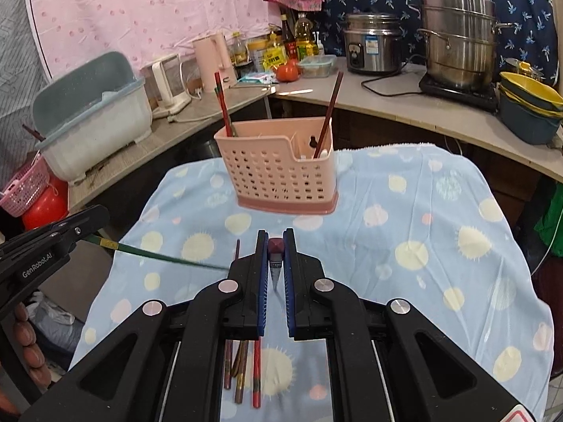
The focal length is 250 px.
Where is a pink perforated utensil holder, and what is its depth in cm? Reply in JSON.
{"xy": [269, 173], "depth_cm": 39.0}
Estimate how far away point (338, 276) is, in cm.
30.7
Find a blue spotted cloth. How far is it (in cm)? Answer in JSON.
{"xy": [418, 229], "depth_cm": 32.8}
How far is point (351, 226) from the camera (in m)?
0.369
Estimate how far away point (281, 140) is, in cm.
34.4
